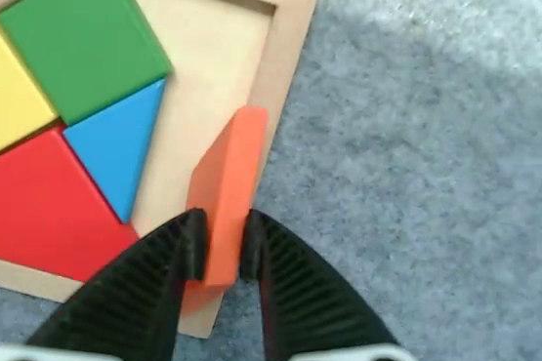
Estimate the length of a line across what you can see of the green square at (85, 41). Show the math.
True span: about 3.5 cm
Edge pixels: (32, 72), (140, 10)
Span in pixels = sqrt((140 - 32)^2 + (72 - 10)^2) = 125 px
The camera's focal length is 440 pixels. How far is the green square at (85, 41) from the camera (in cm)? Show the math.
Depth = focal length * true span / span in pixels = 440 * 3.5 / 125 = 12.3 cm
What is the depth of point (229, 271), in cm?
11.8
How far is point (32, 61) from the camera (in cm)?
12.3
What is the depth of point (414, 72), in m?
0.132
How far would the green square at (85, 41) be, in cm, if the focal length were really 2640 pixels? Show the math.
Depth = focal length * true span / span in pixels = 2640 * 3.5 / 125 = 73.9 cm
